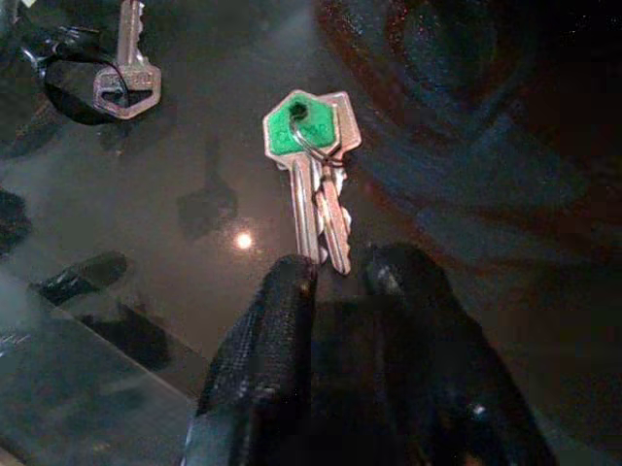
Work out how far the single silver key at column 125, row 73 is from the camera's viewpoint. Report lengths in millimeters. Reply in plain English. Roughly 125 mm.
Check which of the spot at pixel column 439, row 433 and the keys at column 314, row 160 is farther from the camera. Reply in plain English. The keys at column 314, row 160 is farther.
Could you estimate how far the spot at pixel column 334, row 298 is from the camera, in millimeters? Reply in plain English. About 111 mm.
